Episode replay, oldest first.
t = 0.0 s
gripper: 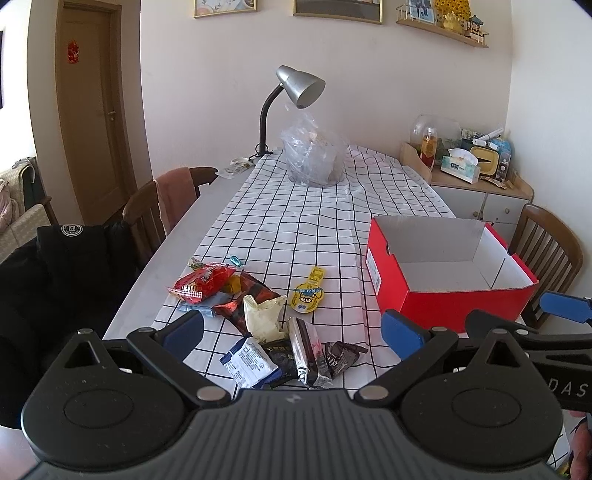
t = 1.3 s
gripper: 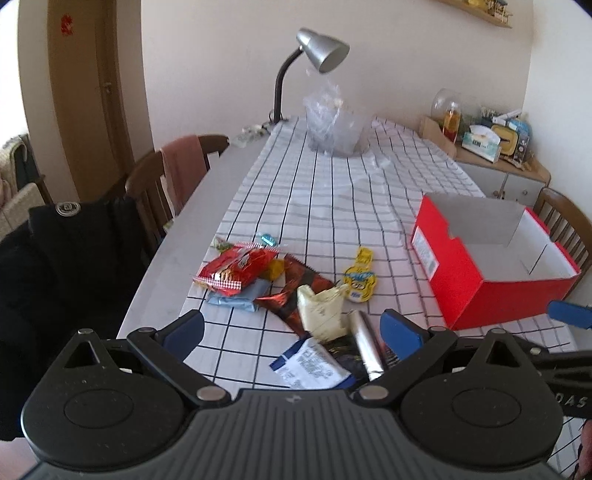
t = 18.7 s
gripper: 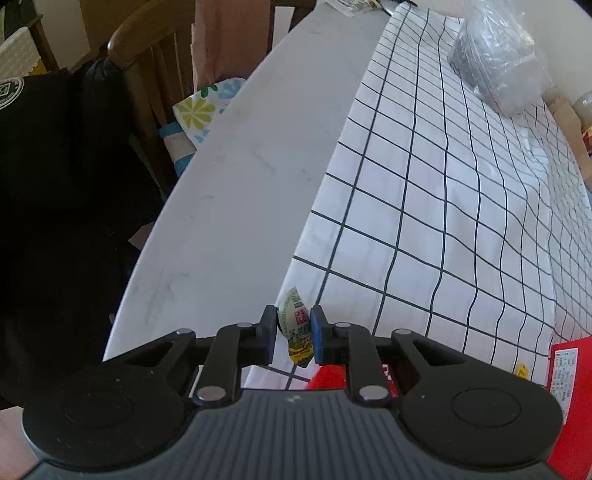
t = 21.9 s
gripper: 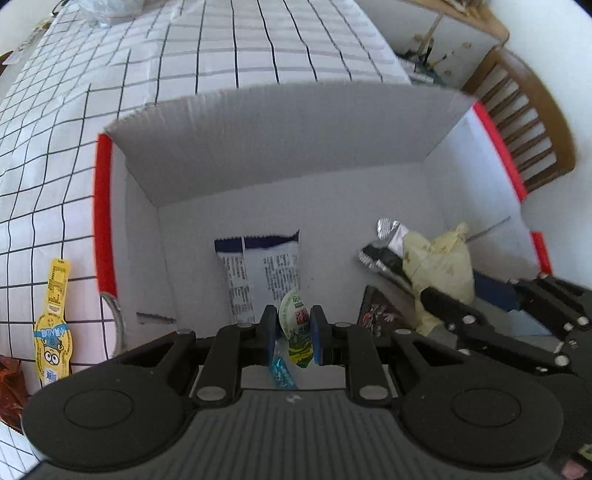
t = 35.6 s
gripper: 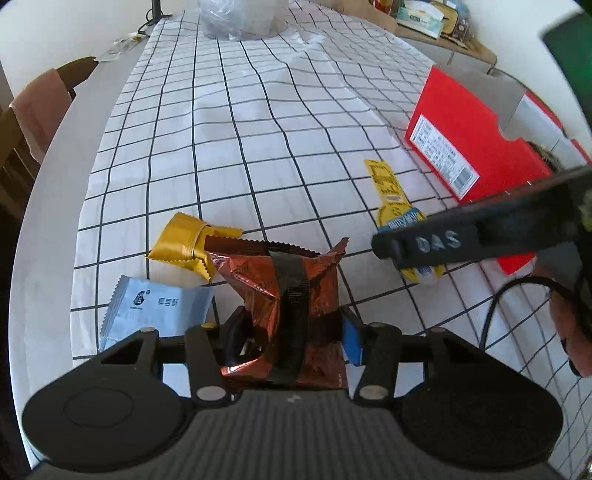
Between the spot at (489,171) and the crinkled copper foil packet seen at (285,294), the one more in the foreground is the crinkled copper foil packet seen at (285,294).
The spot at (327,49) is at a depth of 424 mm.
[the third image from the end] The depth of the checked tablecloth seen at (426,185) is 249 mm.
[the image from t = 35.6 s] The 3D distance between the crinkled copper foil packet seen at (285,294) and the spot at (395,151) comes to 245 mm.
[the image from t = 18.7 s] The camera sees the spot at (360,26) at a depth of 358 mm.
